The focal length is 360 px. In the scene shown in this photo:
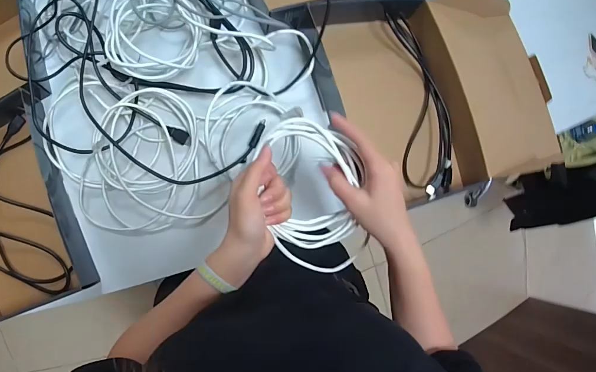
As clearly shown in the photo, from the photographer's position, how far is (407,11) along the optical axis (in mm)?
626

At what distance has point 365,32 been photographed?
623mm

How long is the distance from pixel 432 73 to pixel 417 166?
18.1 centimetres

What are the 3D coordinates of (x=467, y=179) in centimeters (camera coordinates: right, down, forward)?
(31.5, -1.4, 61.8)

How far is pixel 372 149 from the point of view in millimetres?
354

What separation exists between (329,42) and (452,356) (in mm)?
535

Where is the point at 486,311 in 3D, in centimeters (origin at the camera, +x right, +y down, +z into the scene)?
(87.2, 54.2, 140.1)

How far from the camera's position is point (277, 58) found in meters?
0.578

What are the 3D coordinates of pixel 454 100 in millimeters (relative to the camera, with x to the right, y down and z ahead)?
(284, -150, 594)

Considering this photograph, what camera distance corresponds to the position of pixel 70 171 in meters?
0.490

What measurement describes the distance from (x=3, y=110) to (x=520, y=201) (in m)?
1.435

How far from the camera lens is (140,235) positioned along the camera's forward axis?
51.9 cm

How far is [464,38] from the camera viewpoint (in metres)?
0.587

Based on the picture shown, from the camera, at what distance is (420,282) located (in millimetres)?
370

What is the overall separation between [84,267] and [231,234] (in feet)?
1.018

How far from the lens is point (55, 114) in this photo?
0.519m
